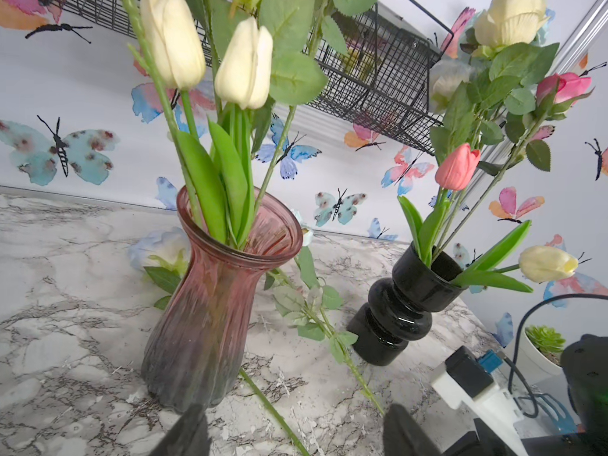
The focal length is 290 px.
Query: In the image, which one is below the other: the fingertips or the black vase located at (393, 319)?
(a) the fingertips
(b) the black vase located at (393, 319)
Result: a
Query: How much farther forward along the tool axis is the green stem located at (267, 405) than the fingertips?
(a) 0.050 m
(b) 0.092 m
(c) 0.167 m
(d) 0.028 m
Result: c
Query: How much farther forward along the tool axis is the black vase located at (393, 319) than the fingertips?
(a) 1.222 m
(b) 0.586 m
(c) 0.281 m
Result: c
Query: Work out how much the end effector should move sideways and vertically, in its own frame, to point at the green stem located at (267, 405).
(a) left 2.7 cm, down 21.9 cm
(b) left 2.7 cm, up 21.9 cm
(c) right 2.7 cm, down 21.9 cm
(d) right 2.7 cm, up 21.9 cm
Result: a
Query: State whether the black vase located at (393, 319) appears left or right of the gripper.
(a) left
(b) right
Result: b
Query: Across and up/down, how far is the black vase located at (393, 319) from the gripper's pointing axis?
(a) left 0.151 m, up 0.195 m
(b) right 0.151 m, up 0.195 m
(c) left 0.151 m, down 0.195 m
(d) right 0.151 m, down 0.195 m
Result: d
